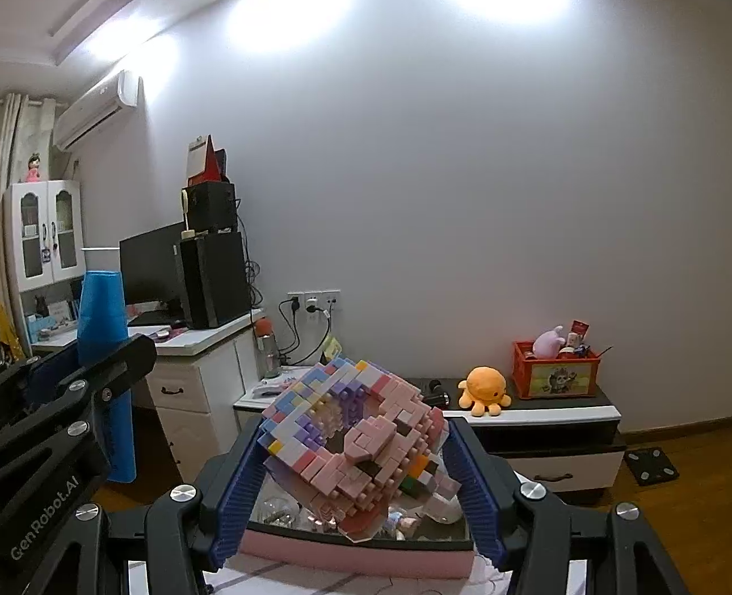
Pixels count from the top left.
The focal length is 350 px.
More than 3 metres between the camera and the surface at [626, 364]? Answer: no
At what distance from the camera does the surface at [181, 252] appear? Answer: 1.20 metres
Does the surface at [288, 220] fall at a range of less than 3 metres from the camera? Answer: yes
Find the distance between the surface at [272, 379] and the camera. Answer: 1.42 metres
